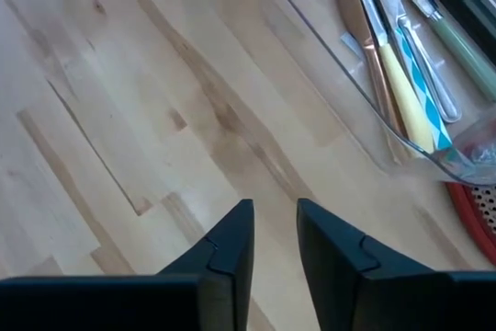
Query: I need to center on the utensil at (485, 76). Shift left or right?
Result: Right.
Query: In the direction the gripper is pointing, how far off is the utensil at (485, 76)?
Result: 190 mm.
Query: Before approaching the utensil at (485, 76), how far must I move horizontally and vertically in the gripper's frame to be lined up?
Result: Right: 206 mm, up: 35 mm.
